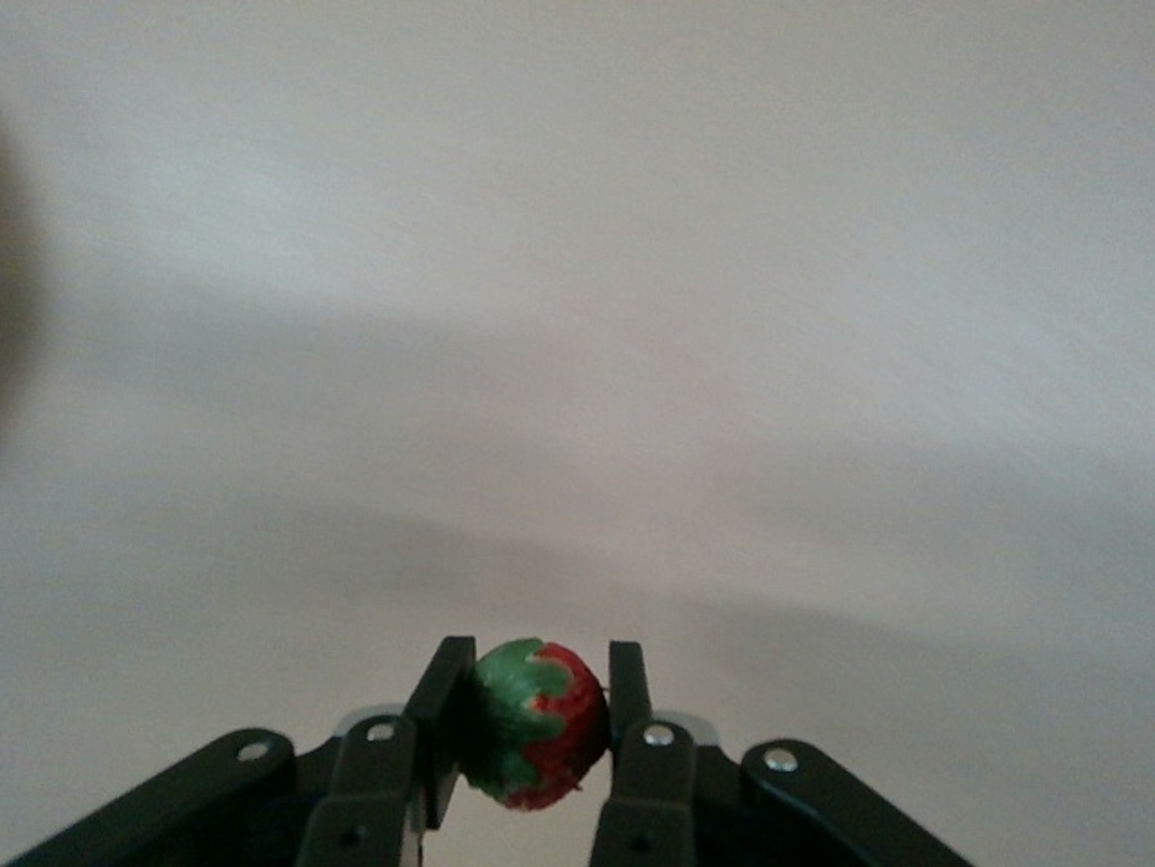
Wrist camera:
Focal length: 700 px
1. What's the z-distance of the strawberry from the camera? (in meters) Answer in JSON.
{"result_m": 0.127}
2. width of the strawberry? (in meters) Answer in JSON.
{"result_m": 0.030}
